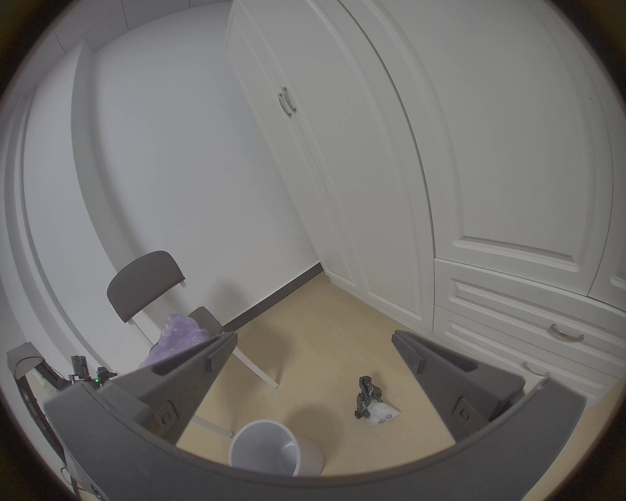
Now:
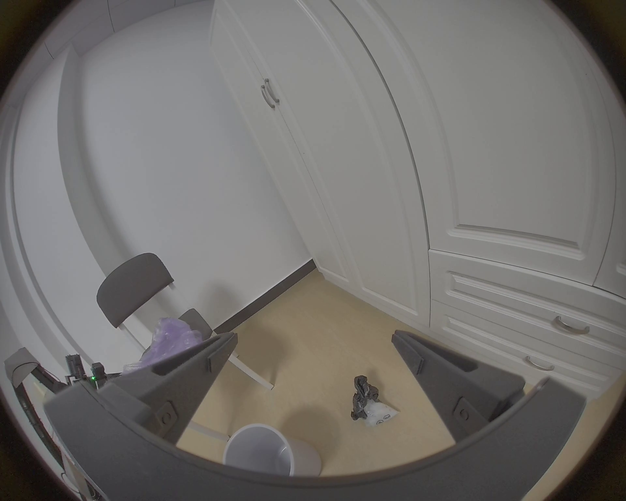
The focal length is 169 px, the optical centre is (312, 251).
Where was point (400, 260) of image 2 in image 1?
[407, 266]
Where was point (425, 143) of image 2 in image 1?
[434, 160]
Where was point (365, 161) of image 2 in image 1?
[378, 173]
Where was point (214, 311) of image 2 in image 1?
[223, 309]
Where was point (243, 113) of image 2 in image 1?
[257, 118]
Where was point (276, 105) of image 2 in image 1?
[292, 113]
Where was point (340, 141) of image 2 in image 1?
[354, 152]
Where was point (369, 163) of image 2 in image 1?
[382, 175]
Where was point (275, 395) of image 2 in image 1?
[280, 393]
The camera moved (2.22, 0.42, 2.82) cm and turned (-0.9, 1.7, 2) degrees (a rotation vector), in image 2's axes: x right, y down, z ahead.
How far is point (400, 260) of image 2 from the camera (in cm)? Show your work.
Same point in image 1: (407, 266)
Lens distortion: too large to triangulate
Depth by eye ≈ 48.1 cm
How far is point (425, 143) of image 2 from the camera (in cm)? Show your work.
Same point in image 1: (434, 160)
Lens distortion: too large to triangulate
Depth by eye ≈ 24.5 cm
